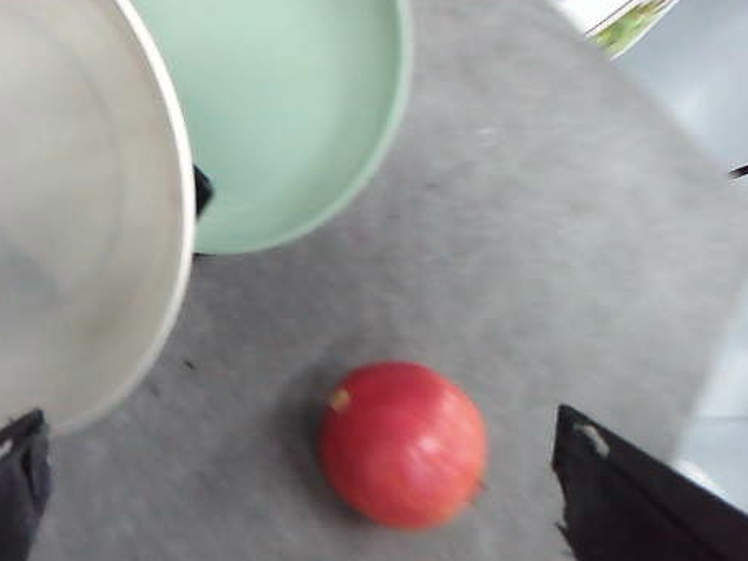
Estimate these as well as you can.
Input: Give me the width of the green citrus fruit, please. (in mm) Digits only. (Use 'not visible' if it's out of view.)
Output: not visible
Input: Could you tell me the width of the pomegranate (mm)? Digits only. (Use 'not visible' if it's out of view.)
Output: 82
